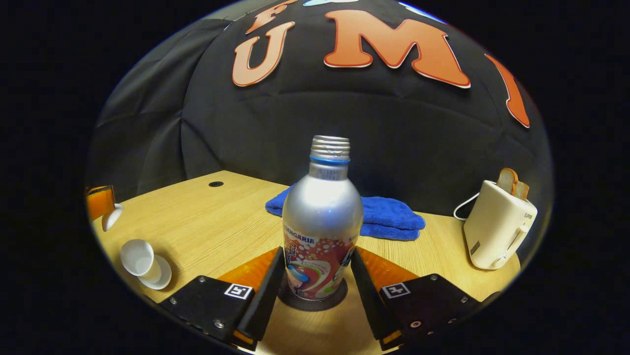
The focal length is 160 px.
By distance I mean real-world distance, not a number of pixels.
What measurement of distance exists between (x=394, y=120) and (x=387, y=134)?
43mm

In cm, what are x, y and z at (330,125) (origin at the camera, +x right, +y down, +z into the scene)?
(3.7, -15.8, 37.0)

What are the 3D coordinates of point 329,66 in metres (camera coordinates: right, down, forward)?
(0.032, -0.324, 0.292)

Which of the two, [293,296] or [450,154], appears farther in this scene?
[450,154]

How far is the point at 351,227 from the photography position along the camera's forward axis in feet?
0.302

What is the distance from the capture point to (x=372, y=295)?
0.069 meters

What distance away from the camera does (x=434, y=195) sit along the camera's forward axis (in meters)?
0.336

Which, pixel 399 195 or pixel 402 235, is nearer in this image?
pixel 402 235

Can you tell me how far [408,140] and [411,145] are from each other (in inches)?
0.63

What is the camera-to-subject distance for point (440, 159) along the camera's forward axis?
29.1cm

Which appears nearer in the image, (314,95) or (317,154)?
(317,154)

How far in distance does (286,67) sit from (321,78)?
12.1 cm

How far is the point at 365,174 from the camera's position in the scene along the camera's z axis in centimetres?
38.7

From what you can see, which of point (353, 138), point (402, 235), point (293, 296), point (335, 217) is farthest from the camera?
point (353, 138)

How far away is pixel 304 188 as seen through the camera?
96 millimetres

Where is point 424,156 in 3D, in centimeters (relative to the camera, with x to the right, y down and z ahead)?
(25.7, -6.8, 30.6)

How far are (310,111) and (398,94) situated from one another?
228mm

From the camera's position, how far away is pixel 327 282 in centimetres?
10.9

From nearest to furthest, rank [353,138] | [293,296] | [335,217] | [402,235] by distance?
[335,217], [293,296], [402,235], [353,138]

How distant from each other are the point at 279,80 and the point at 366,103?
25.3 cm

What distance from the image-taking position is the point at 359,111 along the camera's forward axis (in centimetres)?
32.3

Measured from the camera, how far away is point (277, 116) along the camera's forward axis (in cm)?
39.9
